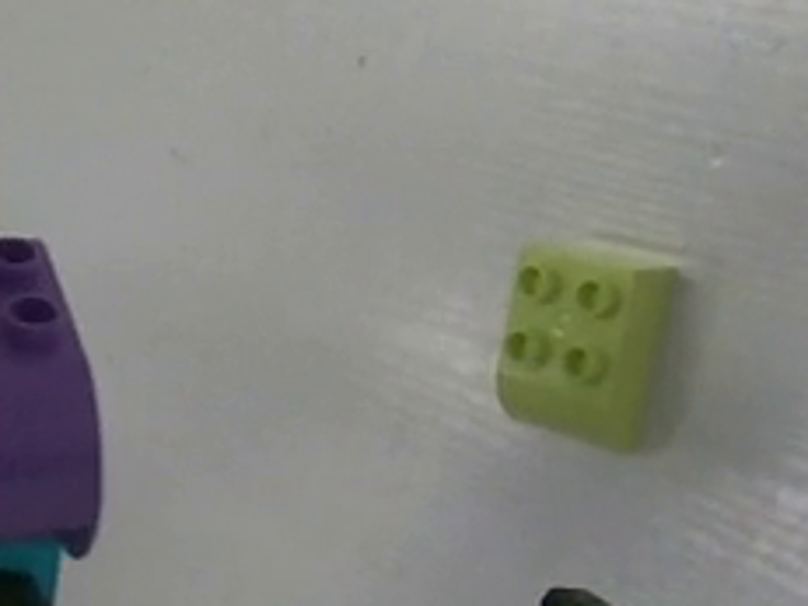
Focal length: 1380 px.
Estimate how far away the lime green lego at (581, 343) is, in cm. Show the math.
True size ≈ 4.5 cm
Edges: (562, 430), (603, 249)
Apparent size = √((603 - 562)² + (430 - 249)²) = 186 px
Distance from the camera = focal length × true size / apparent size = 1380 × 4.5 / 186 = 33.4 cm
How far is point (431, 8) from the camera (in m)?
0.364
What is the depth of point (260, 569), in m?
0.434
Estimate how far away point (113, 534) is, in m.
0.483
